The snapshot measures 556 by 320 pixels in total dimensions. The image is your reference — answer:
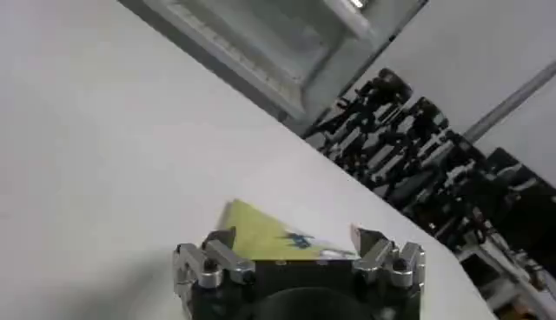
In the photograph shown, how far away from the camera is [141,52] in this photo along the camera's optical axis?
1.441ft

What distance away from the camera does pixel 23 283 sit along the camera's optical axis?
0.508 feet

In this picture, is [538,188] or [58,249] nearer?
[58,249]

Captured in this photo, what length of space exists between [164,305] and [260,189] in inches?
8.20

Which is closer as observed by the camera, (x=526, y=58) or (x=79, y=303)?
(x=79, y=303)

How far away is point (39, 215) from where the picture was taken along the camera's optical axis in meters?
0.184

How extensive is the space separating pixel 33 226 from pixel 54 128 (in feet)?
0.324

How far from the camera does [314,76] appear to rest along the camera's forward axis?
1310 mm

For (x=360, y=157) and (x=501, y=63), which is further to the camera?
(x=501, y=63)

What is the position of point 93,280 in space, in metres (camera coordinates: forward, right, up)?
(0.177, -0.116, -0.073)

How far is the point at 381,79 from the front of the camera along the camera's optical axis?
4.133 ft

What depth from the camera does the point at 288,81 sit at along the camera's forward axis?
1.302 m

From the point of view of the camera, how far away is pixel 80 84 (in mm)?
297

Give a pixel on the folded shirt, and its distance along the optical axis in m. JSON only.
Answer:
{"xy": [266, 236], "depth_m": 0.319}

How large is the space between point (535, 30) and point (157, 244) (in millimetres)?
2109

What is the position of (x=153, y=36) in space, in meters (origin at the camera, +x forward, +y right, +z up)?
(0.514, -0.227, 0.228)

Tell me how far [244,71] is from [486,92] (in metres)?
1.524

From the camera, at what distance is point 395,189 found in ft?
5.208
